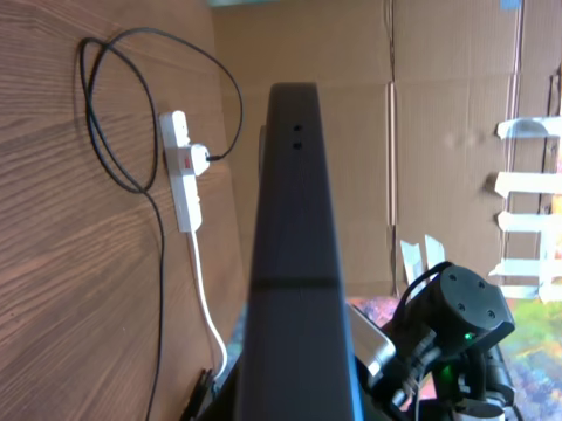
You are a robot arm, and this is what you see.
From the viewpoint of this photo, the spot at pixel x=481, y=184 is 98 centimetres away.
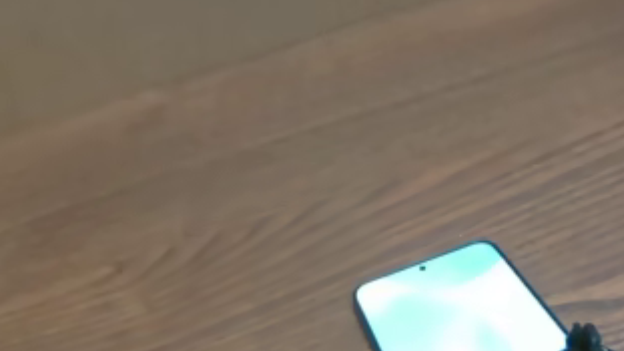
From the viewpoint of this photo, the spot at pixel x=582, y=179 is 37 centimetres away.
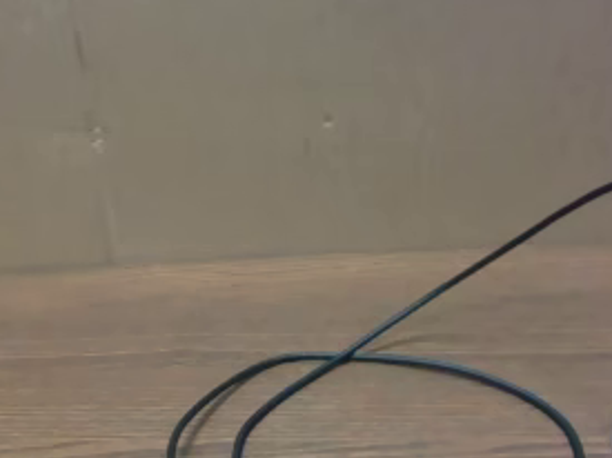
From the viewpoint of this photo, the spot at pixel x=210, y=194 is 62 centimetres away.
